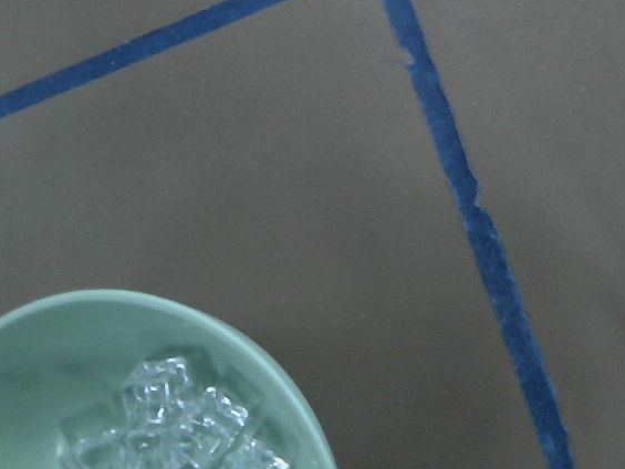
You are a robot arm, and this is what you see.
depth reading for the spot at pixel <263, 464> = 176 millimeters.
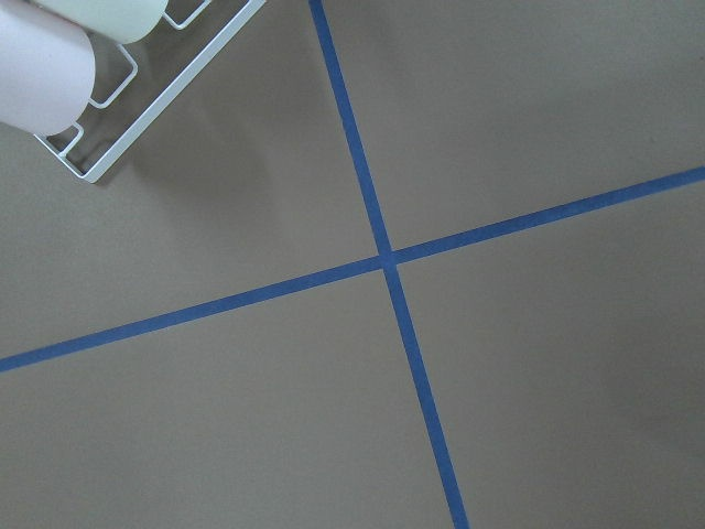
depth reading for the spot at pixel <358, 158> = 385 millimeters.
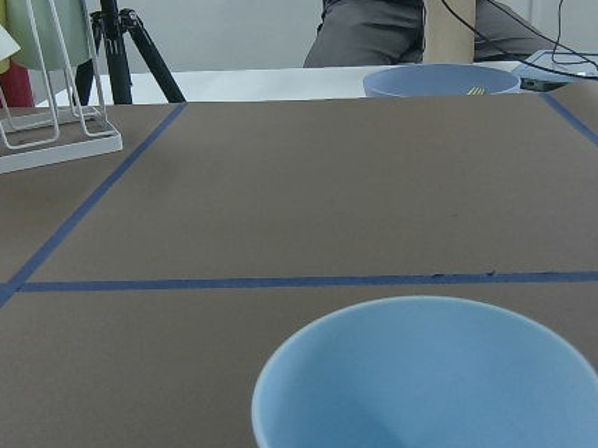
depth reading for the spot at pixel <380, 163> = 521 millimeters.
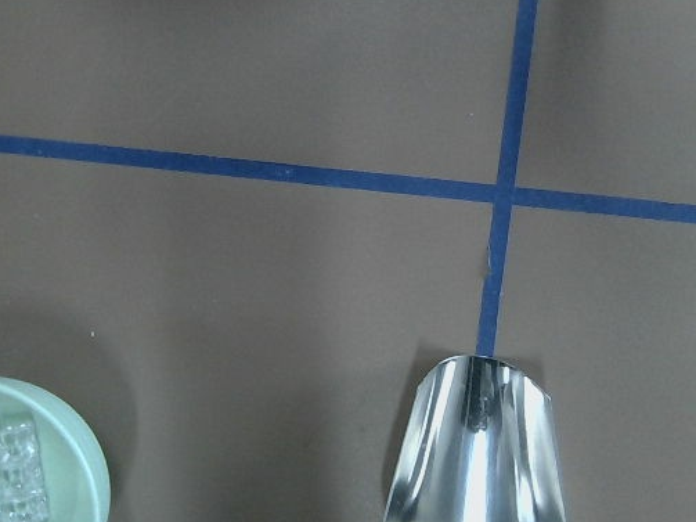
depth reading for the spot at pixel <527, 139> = 342 millimeters.
